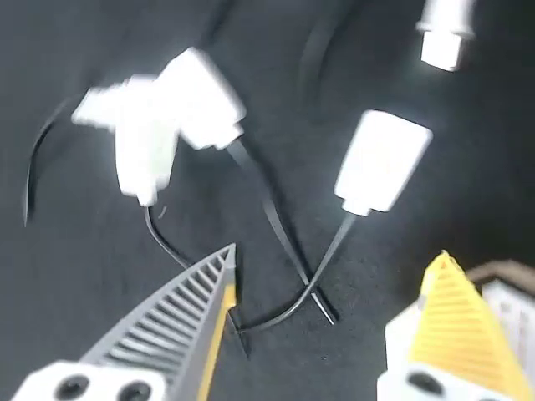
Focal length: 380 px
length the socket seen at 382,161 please Approx. 5.9 cm.
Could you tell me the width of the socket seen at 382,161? Approx. 3.8 cm.
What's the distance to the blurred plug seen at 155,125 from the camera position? Approx. 23.0 cm.
